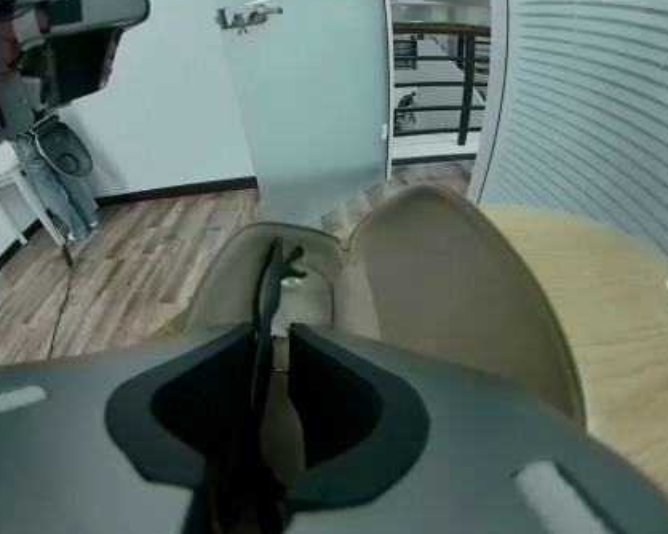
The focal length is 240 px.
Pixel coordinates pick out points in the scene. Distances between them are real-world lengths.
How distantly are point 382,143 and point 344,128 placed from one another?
0.37m

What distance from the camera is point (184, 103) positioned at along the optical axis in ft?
3.48

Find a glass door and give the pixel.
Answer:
(285,11)

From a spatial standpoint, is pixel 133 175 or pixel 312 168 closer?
pixel 312 168

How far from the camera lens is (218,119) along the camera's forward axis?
1.19m

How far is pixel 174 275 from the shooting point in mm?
1090

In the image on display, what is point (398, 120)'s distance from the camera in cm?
161.8

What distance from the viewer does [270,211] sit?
3.621 ft

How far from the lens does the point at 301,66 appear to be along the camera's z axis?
753 millimetres

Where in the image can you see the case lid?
(462, 267)

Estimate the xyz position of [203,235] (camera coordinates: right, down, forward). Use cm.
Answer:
(-76.6, -16.3, 128.4)

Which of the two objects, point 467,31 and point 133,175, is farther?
point 133,175

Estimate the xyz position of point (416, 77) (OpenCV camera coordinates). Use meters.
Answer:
(0.672, -1.296, 1.410)

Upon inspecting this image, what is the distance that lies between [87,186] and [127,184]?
402 millimetres

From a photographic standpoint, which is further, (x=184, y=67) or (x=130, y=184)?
(x=130, y=184)

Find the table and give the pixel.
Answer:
(654, 328)

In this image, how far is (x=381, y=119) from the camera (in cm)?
125.8

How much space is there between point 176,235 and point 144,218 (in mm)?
450

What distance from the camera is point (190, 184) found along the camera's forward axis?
1519 millimetres

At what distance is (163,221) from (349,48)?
1.57 meters
